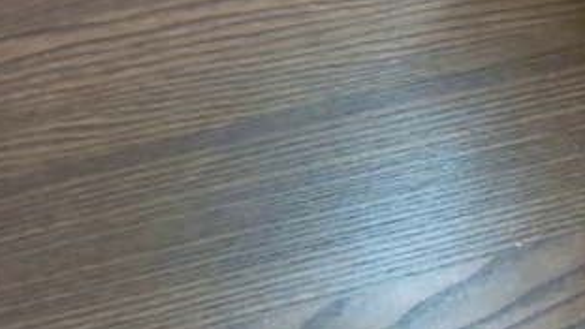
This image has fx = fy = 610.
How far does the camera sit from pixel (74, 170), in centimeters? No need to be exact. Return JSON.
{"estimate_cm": 29}
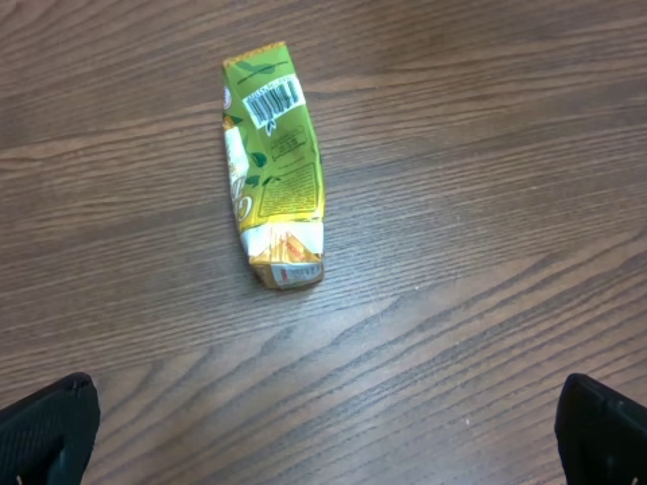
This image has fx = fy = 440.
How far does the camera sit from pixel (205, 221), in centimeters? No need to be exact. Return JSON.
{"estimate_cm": 28}
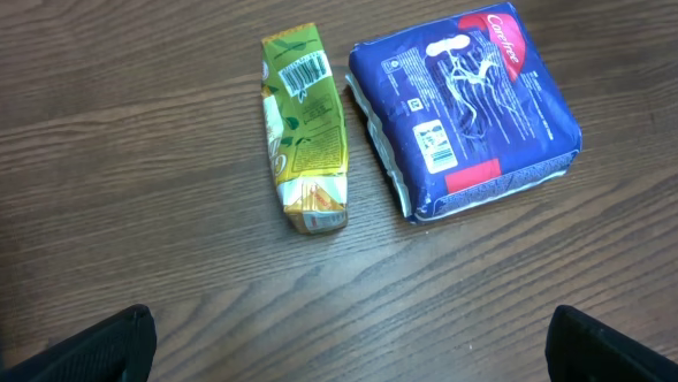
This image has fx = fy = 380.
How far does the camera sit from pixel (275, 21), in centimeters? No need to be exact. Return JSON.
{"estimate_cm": 32}
